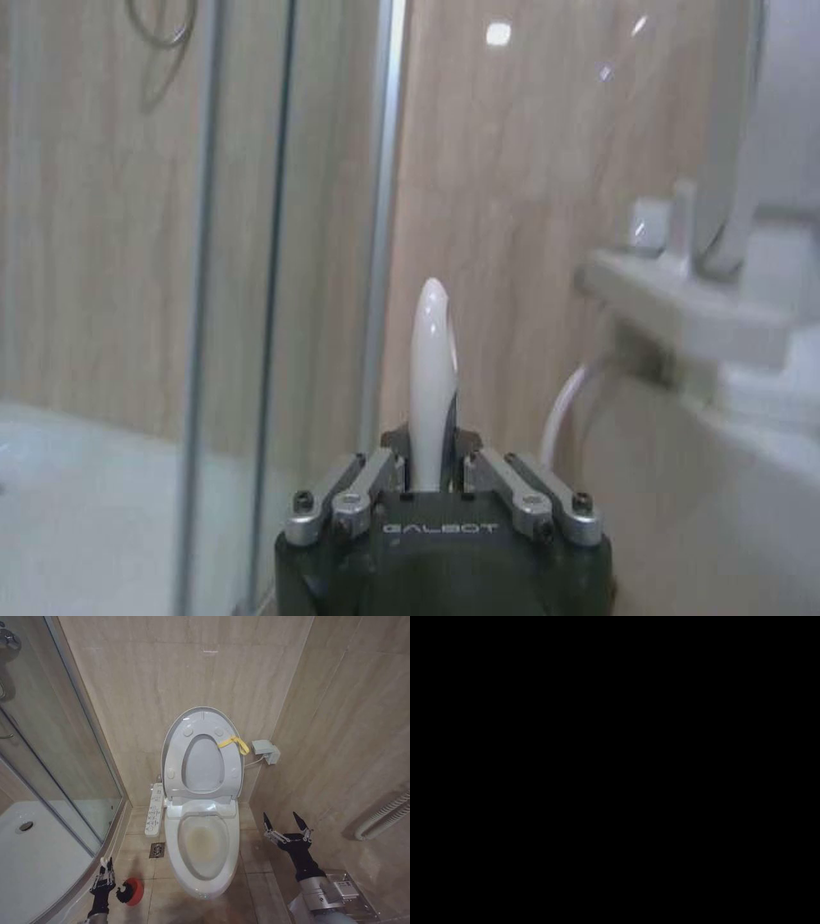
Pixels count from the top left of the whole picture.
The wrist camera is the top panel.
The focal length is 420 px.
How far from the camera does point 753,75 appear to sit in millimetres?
363

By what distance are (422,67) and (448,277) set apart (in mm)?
295

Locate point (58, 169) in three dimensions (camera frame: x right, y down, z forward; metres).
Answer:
(-0.767, -0.230, 0.879)

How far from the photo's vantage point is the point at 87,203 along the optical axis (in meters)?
0.872

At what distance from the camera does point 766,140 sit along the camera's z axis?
363mm

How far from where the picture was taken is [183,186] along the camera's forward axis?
84.4 cm

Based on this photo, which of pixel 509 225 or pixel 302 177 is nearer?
pixel 302 177

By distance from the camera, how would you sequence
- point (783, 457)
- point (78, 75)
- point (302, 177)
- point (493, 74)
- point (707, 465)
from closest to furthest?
point (783, 457), point (707, 465), point (302, 177), point (493, 74), point (78, 75)

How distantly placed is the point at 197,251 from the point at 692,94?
2.522 feet

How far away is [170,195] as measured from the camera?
2.774 ft

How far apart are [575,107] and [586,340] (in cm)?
30.6

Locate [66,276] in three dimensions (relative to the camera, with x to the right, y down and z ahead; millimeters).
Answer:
(-756, -60, 886)

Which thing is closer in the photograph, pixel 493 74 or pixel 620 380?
pixel 620 380

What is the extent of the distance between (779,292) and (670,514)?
0.612ft

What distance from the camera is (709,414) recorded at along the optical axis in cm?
36.1

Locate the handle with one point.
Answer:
(432,371)

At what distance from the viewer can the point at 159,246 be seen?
85.3 centimetres

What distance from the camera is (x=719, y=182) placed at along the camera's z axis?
1.315ft
